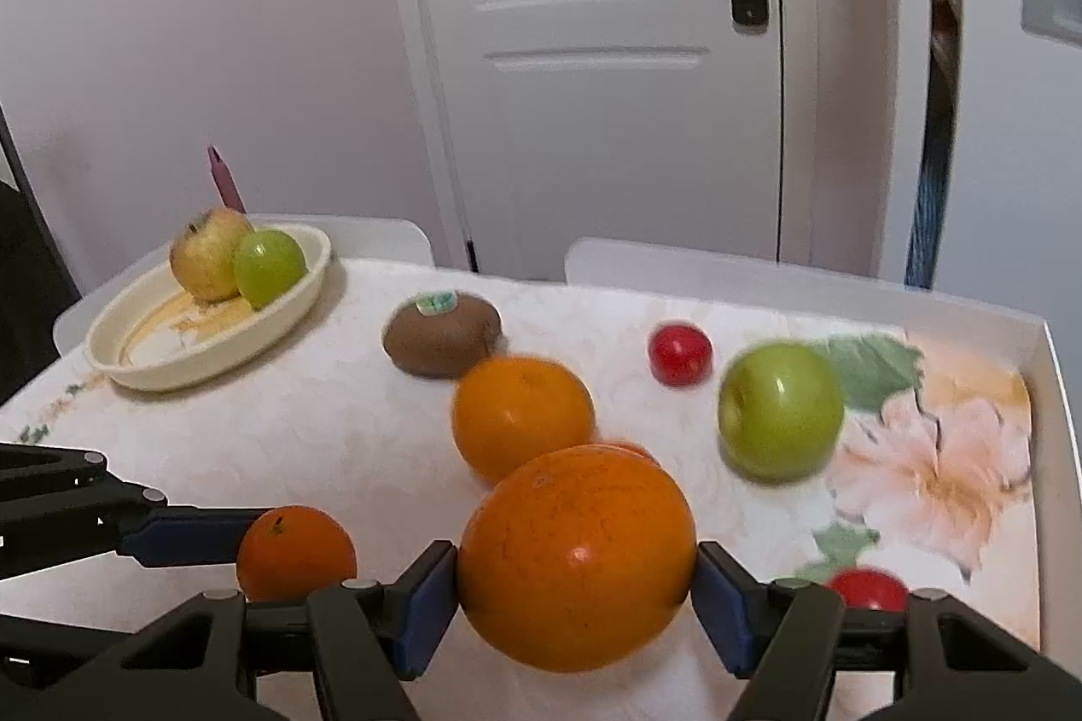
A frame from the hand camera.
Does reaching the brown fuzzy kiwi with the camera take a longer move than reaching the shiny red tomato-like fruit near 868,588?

yes

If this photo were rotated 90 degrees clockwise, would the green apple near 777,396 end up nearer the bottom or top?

bottom

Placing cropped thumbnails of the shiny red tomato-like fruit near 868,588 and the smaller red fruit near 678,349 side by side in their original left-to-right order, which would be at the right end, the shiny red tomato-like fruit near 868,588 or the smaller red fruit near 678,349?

the shiny red tomato-like fruit

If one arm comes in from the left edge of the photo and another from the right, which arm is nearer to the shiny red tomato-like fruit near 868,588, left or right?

right

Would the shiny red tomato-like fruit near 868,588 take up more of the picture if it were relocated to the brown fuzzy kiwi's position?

no

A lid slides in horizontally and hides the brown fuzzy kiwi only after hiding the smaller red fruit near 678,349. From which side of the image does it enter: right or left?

right

